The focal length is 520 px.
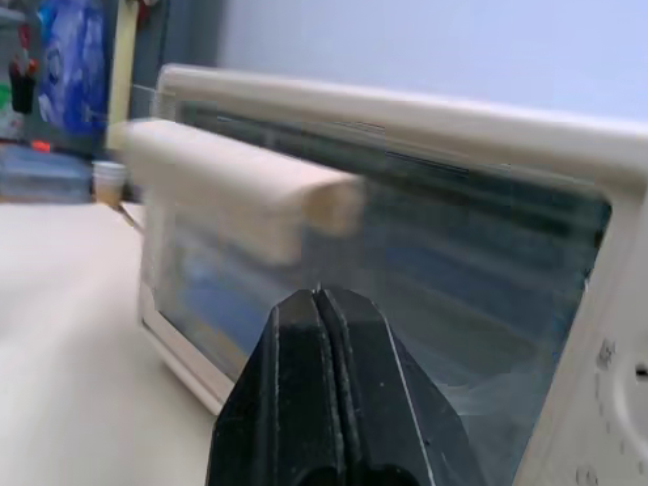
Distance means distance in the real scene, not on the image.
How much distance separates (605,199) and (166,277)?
24.9 centimetres

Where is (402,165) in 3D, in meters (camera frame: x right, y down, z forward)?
(0.030, -0.030, 0.205)

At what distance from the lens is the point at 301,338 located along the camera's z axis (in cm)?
7.2

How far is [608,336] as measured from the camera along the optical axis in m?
0.138

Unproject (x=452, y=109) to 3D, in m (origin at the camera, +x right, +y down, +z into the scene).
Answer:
(0.042, -0.044, 0.176)

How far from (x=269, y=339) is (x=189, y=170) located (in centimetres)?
14.7

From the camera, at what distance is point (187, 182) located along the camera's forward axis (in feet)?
0.680

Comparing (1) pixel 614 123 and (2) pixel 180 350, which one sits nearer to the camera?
(1) pixel 614 123

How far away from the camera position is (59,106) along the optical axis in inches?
45.02

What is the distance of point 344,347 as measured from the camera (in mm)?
70

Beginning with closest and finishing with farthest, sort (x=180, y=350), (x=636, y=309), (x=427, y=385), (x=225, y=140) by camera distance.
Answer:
(x=427, y=385) → (x=636, y=309) → (x=225, y=140) → (x=180, y=350)

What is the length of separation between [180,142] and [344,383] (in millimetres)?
178

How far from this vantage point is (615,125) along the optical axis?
0.146 metres

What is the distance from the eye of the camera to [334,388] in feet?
0.210

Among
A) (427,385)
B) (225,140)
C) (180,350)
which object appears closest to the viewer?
(427,385)

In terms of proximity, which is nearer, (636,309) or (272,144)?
(636,309)

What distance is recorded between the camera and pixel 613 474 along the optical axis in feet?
0.452

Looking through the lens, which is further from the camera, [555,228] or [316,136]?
[316,136]

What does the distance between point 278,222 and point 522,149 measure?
0.079 m

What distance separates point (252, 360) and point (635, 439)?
11.6cm

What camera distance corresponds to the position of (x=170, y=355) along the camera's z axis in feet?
1.025

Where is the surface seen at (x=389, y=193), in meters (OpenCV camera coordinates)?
(0.026, -0.020, 0.211)
